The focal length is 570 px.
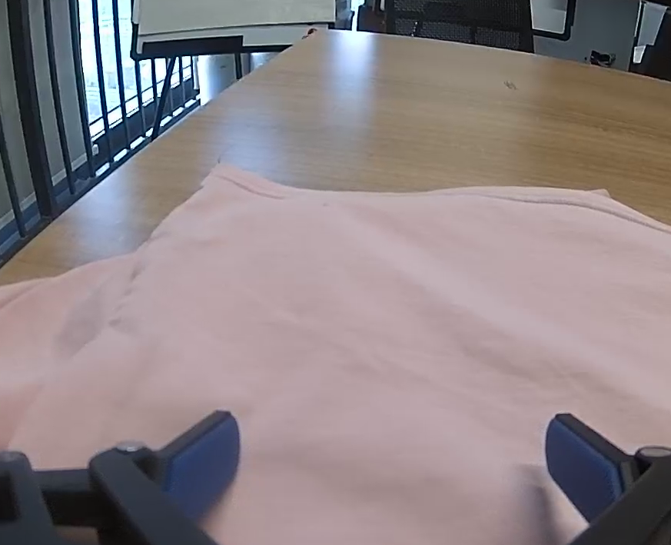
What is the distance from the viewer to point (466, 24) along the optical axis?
128.5cm

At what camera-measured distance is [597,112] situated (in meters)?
0.479

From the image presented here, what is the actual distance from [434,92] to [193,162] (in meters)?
0.246

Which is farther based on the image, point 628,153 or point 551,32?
point 551,32

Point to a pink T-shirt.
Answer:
[395, 304]

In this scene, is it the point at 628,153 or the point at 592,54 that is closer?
the point at 628,153

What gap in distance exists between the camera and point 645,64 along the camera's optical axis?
1277mm

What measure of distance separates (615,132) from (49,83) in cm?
134.6

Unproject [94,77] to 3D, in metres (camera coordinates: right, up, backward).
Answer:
(-0.696, 0.547, -1.454)

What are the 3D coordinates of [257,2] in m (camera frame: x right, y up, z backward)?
(-0.204, 0.651, -1.271)

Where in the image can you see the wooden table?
[472, 111]

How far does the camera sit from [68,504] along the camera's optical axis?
3.37 inches

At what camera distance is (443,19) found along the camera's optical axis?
127.9cm

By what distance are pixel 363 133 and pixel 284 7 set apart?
1.048m

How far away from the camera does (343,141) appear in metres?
0.378

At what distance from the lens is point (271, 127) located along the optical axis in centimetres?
39.9

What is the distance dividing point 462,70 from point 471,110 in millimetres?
155

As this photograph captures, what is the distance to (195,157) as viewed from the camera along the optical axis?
14.00 inches
